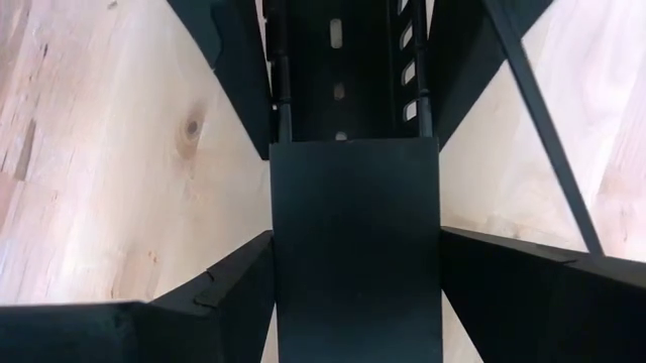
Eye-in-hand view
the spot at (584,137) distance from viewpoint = 14.8 cm
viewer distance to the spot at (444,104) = 9.7 cm
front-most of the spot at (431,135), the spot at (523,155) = the spot at (431,135)
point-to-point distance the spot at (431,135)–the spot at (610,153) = 10.7 cm
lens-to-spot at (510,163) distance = 14.8 cm
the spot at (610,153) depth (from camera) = 14.8 cm
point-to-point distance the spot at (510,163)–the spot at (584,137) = 3.6 cm
